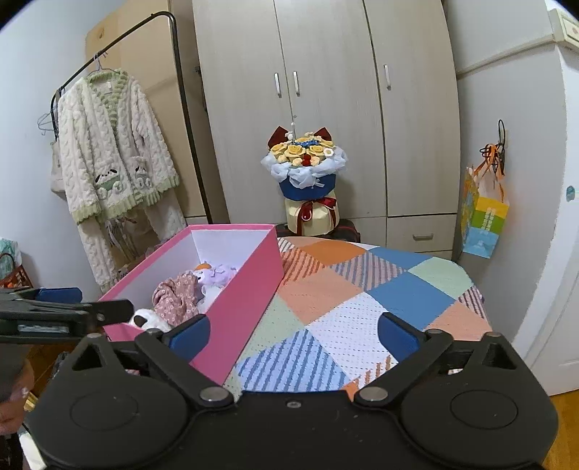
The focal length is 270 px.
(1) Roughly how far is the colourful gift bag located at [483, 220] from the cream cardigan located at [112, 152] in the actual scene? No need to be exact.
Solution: 132 centimeters.
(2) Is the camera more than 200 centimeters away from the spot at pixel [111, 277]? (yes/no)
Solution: No.
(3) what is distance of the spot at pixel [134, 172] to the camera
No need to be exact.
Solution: 98 centimeters.
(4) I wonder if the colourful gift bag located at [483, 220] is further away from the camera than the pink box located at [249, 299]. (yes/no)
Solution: Yes.
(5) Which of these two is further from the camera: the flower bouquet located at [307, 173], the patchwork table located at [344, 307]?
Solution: The flower bouquet.
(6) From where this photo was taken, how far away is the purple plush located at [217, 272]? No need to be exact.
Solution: 46 centimeters.
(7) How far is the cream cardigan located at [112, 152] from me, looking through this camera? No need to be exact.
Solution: 85 centimeters.
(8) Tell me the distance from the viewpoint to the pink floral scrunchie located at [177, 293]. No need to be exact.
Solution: 40 centimeters.
